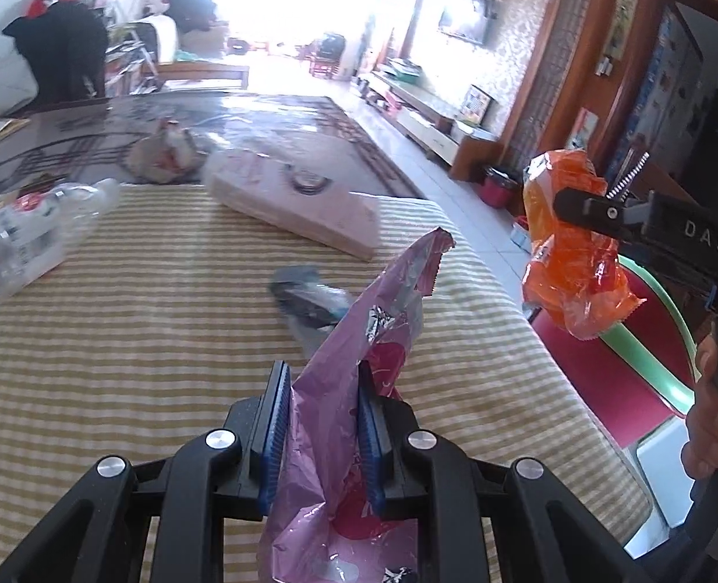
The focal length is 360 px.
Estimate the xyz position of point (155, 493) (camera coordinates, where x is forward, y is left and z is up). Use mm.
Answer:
(58, 42, -44)

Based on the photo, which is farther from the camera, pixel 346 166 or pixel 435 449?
pixel 346 166

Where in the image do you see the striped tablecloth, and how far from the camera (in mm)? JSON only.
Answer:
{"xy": [88, 388], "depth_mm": 163}

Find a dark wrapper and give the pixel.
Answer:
(309, 301)

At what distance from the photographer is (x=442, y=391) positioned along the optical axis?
0.237 metres

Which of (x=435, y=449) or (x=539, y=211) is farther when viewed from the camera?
(x=539, y=211)

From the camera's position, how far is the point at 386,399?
0.099 meters

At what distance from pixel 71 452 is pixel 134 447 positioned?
0.040 m

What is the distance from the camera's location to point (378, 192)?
1.396 ft

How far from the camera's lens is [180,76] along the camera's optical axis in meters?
1.575

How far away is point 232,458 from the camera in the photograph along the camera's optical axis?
7.3cm

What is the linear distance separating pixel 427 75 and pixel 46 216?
12.423 feet

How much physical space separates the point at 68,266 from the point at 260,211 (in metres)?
0.174

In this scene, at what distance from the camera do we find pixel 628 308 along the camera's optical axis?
17.5cm

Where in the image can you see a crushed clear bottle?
(24, 237)

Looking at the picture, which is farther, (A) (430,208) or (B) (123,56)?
(B) (123,56)

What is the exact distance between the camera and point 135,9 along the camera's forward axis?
158.6 centimetres

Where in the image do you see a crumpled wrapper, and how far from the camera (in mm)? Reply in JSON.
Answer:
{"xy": [166, 155], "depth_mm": 306}

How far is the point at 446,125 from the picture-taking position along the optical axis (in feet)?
8.500

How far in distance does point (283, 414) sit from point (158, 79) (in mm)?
1988

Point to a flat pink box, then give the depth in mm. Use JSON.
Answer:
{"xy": [297, 202], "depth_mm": 294}

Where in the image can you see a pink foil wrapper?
(356, 417)

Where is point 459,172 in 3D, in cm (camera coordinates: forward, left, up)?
(255.2, -78.0, 89.1)
